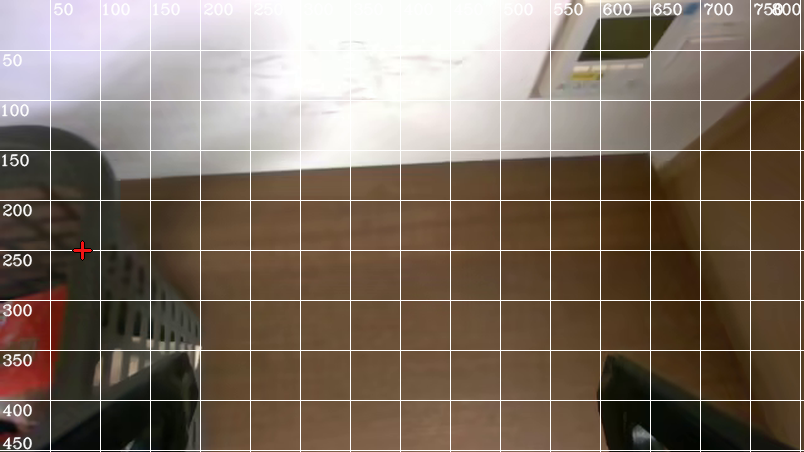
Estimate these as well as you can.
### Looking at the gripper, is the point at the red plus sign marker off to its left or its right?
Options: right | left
left

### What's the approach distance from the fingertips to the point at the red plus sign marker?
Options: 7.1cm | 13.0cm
13.0cm

